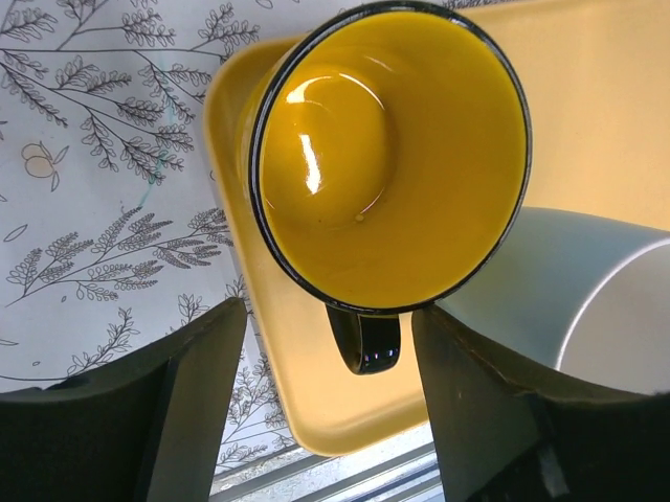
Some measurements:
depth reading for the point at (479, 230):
14 cm.
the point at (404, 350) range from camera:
24 cm.
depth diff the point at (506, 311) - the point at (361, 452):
-11 cm.
